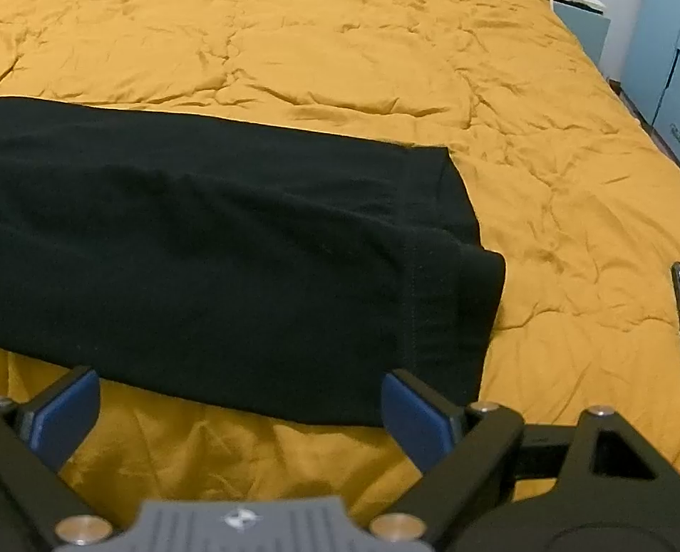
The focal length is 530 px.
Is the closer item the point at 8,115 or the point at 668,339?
the point at 668,339

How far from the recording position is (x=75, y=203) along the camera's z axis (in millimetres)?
355

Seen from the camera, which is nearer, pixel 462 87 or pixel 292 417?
pixel 292 417

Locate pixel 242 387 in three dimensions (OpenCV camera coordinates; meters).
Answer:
(-0.056, 0.066, 0.308)

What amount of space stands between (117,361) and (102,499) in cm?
11.0

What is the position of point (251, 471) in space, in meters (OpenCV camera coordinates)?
(-0.050, 0.119, 0.307)

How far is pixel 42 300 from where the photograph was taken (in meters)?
0.31

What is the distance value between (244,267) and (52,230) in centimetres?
14.4

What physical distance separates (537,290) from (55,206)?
36.6cm

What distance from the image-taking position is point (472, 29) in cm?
94.8

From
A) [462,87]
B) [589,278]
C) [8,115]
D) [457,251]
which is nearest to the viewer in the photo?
[457,251]

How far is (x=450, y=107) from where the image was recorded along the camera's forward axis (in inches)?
24.93

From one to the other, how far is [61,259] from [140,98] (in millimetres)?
342

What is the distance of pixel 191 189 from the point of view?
361mm

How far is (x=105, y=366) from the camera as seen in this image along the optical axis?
0.30m

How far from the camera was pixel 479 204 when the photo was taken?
1.527ft

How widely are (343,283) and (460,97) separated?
0.42 m

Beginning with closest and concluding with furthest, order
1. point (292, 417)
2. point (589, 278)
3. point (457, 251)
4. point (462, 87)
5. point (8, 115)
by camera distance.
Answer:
point (292, 417) < point (457, 251) < point (589, 278) < point (8, 115) < point (462, 87)

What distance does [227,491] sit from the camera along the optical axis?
1.026 ft

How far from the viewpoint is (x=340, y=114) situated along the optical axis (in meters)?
0.59

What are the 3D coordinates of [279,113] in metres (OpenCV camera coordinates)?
(-0.066, -0.184, 0.587)

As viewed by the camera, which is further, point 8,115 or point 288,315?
point 8,115

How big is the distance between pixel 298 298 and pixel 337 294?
2.5 cm
